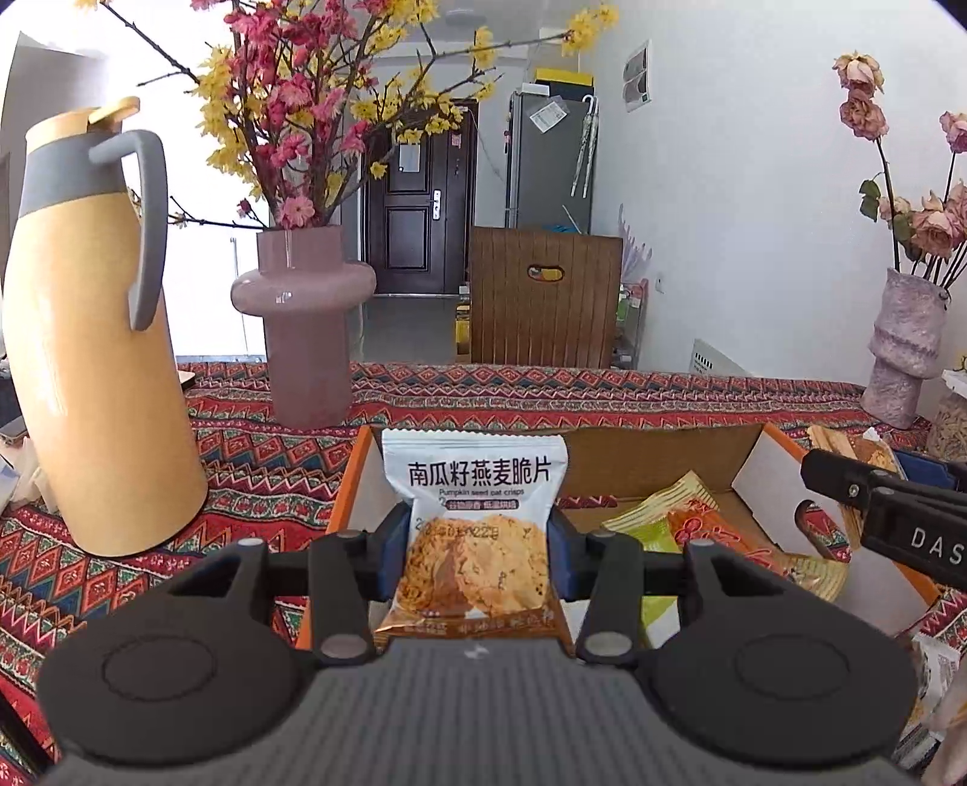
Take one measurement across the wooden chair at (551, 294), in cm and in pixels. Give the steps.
Actual size ≈ 38.8 cm
Endpoints: (468, 290), (619, 298)
Apparent size = √((619 - 468)² + (298 - 290)²) = 151 px
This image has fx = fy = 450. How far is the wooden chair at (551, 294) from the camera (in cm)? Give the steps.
Distance from the camera = focal length × actual size / apparent size = 450 × 38.8 / 151 = 115.6 cm
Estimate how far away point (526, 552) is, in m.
0.128
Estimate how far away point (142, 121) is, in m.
1.854
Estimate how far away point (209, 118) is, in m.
0.229
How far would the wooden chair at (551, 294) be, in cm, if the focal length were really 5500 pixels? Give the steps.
Distance from the camera = focal length × actual size / apparent size = 5500 × 38.8 / 151 = 1413.2 cm
